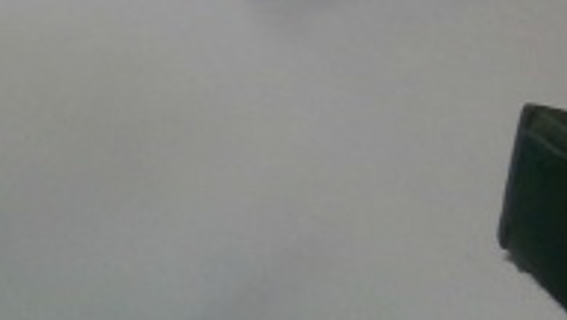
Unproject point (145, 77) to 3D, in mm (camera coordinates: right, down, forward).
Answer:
(-48, -29, 218)

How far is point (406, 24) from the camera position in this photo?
0.268 meters

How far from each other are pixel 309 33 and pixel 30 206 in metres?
0.130

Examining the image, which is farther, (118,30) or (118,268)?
(118,30)

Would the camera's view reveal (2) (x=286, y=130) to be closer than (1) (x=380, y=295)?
No

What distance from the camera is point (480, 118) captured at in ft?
0.776

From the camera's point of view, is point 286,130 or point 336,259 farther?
point 286,130

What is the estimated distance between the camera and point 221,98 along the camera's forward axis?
0.219 m

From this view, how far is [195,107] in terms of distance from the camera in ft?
0.700

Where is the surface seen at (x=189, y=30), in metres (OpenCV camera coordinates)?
(-0.036, -0.050, 0.240)

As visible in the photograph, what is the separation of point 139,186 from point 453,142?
0.346ft

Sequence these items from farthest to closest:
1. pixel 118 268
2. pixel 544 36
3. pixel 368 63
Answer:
pixel 544 36 → pixel 368 63 → pixel 118 268

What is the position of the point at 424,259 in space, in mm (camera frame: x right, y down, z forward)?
(37, 27, 191)

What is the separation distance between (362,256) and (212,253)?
0.136 ft

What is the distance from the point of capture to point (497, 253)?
198 mm

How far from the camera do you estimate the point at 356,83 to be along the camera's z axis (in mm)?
237

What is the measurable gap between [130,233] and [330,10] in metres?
0.136

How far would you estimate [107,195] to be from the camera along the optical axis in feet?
0.596

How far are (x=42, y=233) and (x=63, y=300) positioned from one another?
0.021 metres

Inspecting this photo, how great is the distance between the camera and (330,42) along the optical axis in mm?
251

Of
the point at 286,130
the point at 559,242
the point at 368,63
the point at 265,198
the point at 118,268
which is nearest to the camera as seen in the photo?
the point at 559,242

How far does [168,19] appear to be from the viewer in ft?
0.796
